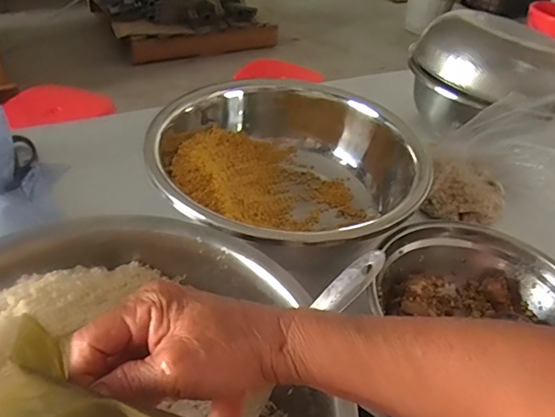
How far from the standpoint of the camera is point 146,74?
2.132m

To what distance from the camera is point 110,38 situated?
6.820 ft

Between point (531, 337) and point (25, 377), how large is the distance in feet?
0.824

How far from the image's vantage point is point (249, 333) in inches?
9.86

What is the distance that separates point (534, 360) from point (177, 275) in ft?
1.133

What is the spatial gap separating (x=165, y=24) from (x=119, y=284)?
1.967 m

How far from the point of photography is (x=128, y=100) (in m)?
1.955

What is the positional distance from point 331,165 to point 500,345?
0.501 m

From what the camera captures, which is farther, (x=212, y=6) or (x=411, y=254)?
(x=212, y=6)

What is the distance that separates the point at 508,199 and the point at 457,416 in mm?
564

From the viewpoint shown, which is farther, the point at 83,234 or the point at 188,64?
the point at 188,64

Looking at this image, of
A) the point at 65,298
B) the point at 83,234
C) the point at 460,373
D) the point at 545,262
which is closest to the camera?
the point at 460,373

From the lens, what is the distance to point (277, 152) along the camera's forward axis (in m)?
0.743

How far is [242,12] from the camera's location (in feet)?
7.564

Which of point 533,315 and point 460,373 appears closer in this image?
point 460,373

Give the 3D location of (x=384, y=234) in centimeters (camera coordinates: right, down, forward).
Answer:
(11.8, 2.9, 52.8)

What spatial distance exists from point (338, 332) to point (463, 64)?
618 mm

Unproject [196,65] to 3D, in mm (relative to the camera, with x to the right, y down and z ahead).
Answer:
(-375, -659, 2200)

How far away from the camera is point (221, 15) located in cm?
220.7

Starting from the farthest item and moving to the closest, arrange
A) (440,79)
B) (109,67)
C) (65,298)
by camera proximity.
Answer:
(109,67)
(440,79)
(65,298)

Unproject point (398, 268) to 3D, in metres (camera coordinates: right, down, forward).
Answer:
(0.140, 0.069, 0.549)

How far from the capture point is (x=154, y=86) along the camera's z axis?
2.061 meters

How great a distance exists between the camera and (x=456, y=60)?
29.45 inches
